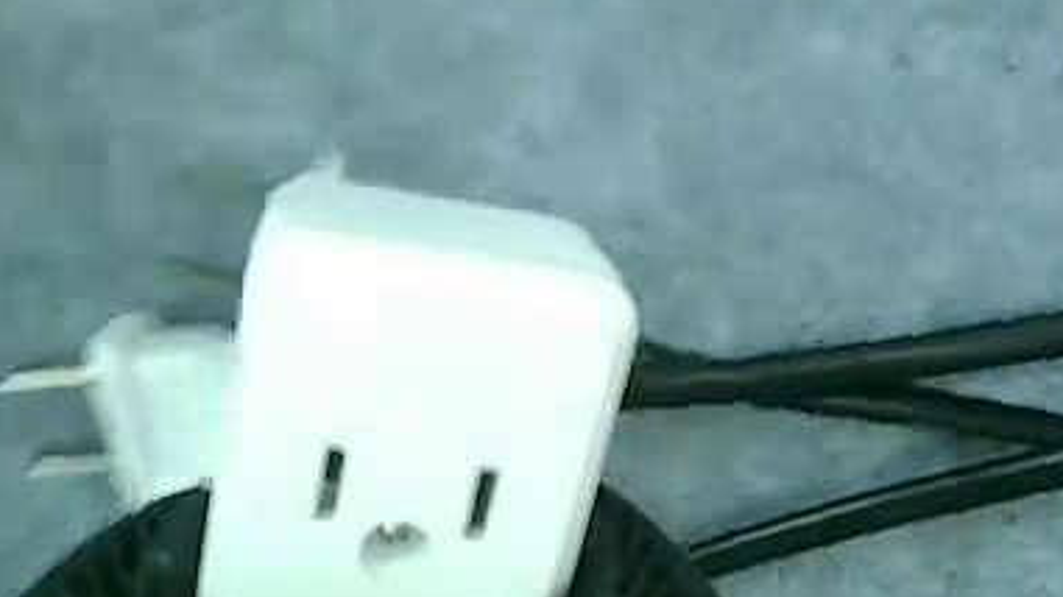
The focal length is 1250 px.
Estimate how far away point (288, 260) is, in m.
0.100
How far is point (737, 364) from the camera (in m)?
0.150
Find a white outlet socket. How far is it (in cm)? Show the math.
Pixel: (411, 470)
Opposite edges: (221, 446), (581, 536)
Span in the image = √((581 − 221)² + (536 − 446)²) = 371 px
True span ≈ 3.2 cm
Distance = focal length × true span ÷ span in the image = 1250 × 3.2 ÷ 371 = 10.8 cm
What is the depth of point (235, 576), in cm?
11.0
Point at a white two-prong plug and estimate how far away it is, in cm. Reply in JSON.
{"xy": [121, 414], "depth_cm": 15.3}
